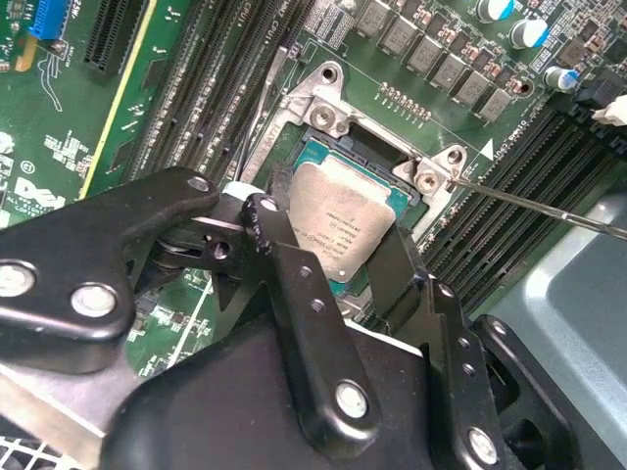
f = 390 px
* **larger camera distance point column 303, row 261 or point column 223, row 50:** Point column 223, row 50
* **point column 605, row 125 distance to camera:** 136mm
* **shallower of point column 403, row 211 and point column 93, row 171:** Point column 93, row 171
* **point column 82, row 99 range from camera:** 140mm
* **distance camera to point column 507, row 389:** 100mm
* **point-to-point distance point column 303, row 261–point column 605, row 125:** 124mm
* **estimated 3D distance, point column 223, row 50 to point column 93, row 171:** 58mm
